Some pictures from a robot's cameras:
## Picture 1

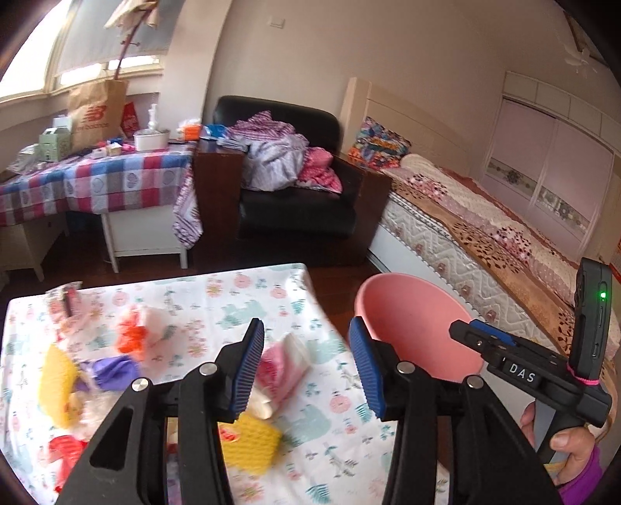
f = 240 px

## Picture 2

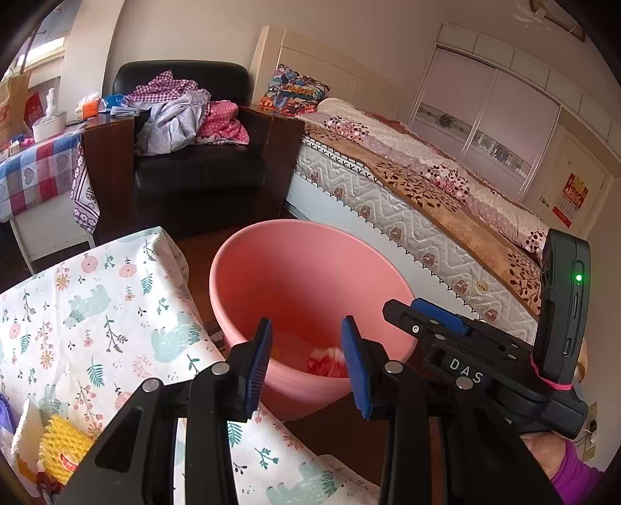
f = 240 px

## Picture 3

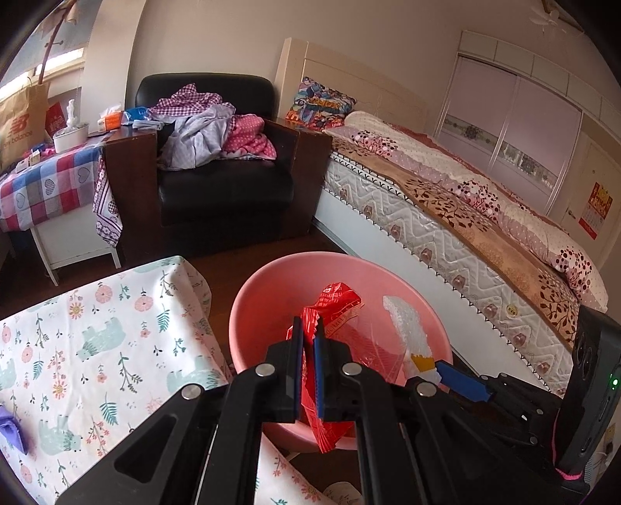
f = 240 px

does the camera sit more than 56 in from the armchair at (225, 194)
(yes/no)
No
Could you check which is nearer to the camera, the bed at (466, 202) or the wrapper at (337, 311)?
wrapper
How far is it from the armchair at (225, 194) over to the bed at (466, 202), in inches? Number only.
37.8
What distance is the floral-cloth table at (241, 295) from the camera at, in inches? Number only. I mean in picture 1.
12.7
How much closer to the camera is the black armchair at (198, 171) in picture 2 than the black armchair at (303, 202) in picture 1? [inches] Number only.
9.6
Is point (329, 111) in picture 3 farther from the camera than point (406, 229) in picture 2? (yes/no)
Yes
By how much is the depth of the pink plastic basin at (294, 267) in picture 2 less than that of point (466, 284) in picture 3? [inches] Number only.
12.8
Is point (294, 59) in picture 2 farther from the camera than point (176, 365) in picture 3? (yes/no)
Yes
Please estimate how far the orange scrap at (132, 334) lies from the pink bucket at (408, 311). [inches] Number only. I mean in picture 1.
17.1
